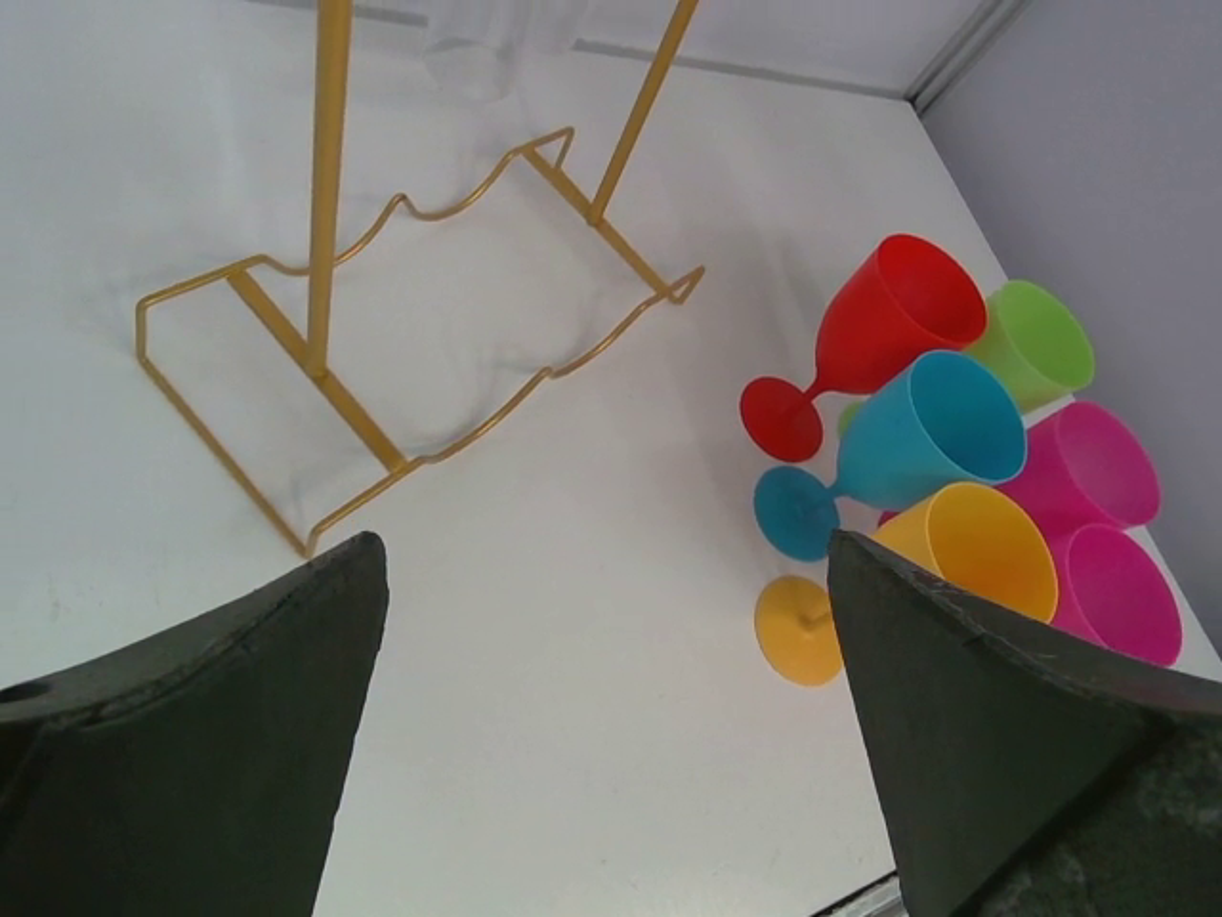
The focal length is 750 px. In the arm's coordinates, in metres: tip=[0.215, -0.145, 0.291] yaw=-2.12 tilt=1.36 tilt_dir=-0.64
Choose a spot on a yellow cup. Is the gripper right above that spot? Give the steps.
Yellow cup: pixel (969, 533)
Going straight down, the gripper lands at: (402, 727)
Offset right in the picture ≈ 0.279 m
Offset up in the picture ≈ 0.097 m
Picture right, in the arm's axes = (cos(yaw), sin(yaw)) = (cos(-2.12), sin(-2.12)) = (-0.522, -0.853)
Picture up, in the arm's axes = (-sin(yaw), cos(yaw)) = (0.853, -0.522)
Move = offset right × picture right + offset up × picture up = 0.279 × (-0.522, -0.853) + 0.097 × (0.853, -0.522) = (-0.063, -0.289) m
Target = tip + move = (0.215, -0.145) + (-0.063, -0.289) = (0.152, -0.434) m
Length of the move = √((-0.063)² + (-0.289)²) = 0.296 m
Lined up (within 0.02 m)? 0.296 ≥ 0.02, so no
